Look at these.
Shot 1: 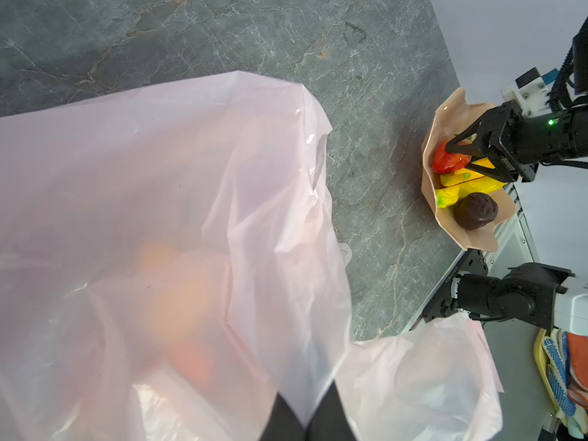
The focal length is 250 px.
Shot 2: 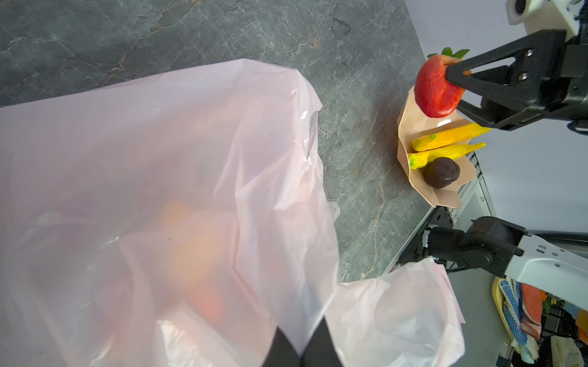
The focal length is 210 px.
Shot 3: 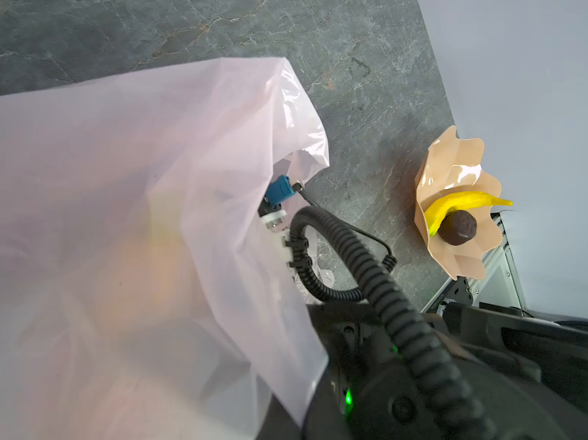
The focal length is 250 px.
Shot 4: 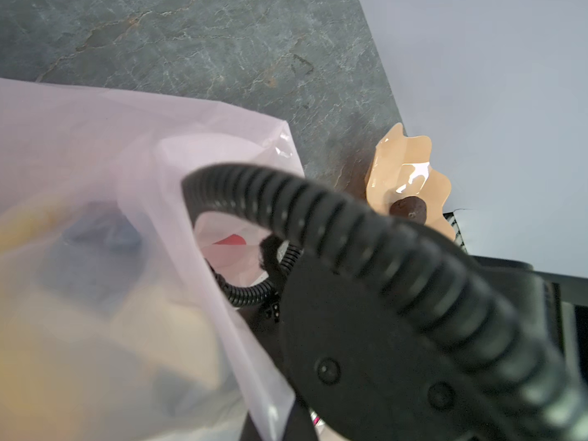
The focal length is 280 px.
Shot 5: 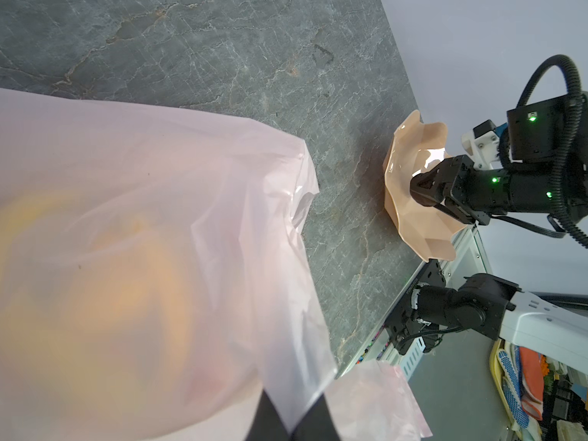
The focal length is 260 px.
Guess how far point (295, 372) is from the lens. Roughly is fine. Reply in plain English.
As far as I can tell, point (295, 372) is 0.08 metres from the camera.

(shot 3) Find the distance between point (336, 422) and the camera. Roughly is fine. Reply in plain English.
From the lens, point (336, 422) is about 0.06 metres away.

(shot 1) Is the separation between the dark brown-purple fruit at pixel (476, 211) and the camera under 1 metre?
yes

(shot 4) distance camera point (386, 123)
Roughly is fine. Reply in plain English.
Looking through the camera, point (386, 123) is about 0.58 metres away.

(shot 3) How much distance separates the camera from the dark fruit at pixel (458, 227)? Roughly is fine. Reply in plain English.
Looking through the camera, the dark fruit at pixel (458, 227) is about 0.43 metres away.

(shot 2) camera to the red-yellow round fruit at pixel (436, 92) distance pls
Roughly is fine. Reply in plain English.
From where the picture was taken, the red-yellow round fruit at pixel (436, 92) is about 0.23 metres away.

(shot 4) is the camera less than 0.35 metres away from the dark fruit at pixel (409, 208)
no

